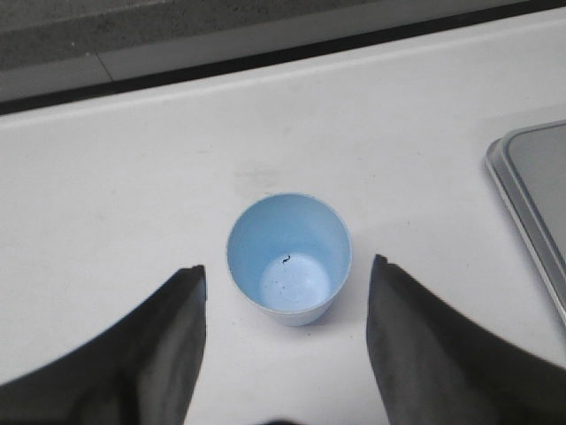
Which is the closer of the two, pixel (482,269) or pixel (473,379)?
Pixel (473,379).

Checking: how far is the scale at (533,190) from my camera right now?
About 31.3 centimeters.

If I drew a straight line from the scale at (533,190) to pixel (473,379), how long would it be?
About 28.7 centimeters.

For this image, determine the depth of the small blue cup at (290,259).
About 34.1 centimeters.

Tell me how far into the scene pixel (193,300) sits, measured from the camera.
About 11.1 centimeters.

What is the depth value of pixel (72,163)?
About 39.6 centimeters.

